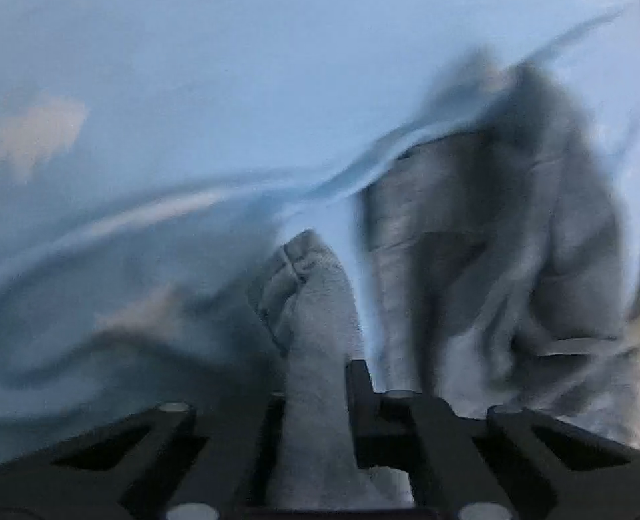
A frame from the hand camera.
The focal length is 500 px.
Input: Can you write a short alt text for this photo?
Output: A black gripper reaches over crumpled grey fabric lying on a light blue cloth.
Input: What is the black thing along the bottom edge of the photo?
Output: Your gripper
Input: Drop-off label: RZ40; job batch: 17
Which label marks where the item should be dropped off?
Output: The drop-off label is RZ40.
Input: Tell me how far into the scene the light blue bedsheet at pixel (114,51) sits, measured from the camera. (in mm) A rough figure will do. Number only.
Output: 144
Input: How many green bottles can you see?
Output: There are no green bottles in view.
